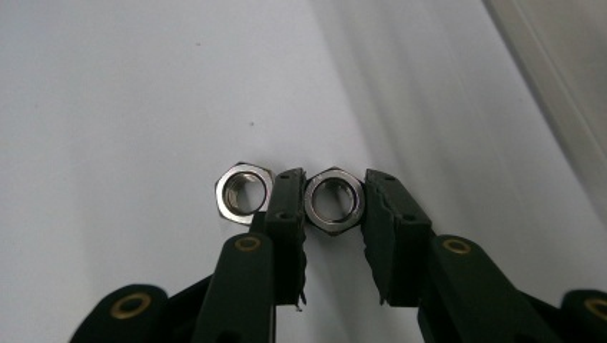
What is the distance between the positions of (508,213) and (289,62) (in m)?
0.099

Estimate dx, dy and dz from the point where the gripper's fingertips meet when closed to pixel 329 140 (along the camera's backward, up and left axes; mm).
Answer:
(-7, 18, -1)

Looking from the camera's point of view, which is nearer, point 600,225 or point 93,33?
point 600,225

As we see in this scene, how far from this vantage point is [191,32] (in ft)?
0.449

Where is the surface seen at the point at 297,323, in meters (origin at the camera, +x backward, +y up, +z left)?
(-0.106, -0.052, 0.002)

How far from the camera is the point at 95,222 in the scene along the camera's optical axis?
122 mm

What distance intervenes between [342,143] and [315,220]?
0.036 m

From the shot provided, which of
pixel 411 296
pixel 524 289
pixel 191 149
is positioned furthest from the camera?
pixel 191 149

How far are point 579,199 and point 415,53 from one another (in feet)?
0.253

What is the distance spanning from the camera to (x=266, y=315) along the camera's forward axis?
0.163 feet

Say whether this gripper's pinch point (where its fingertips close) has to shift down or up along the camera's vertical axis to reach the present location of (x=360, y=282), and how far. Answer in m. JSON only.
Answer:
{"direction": "down", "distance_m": 0.032}

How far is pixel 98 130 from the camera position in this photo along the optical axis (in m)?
0.130

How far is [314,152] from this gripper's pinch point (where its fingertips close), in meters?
0.016

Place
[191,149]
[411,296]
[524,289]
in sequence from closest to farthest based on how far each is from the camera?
[411,296], [524,289], [191,149]

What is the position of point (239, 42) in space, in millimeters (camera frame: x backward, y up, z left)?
(-133, 56, 27)

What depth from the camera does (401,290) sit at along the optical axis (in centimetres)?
7.1

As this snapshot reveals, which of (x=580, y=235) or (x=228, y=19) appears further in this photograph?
(x=228, y=19)

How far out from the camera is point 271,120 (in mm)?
124

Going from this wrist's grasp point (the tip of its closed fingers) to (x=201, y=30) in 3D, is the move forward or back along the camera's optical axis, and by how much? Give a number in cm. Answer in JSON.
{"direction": "forward", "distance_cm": 2.4}

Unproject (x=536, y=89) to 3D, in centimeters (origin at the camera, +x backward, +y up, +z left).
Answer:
(-11.5, 3.1, -8.7)

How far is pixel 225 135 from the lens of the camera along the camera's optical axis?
4.89 inches

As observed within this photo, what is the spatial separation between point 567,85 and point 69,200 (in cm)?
19.7

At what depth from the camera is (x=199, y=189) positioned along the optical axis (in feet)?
0.395

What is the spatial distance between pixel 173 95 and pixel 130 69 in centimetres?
2.5

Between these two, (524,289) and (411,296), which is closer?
(411,296)

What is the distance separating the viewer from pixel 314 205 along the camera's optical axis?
90 millimetres
